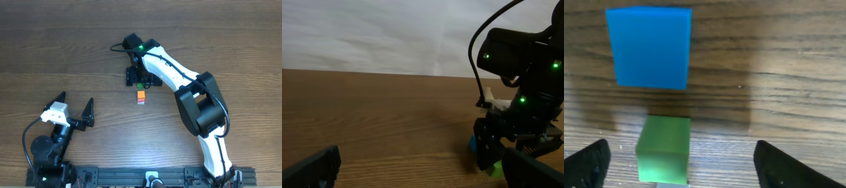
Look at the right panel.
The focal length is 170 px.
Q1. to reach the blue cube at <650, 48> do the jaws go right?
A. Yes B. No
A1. B

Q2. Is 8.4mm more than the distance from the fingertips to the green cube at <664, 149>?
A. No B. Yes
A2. A

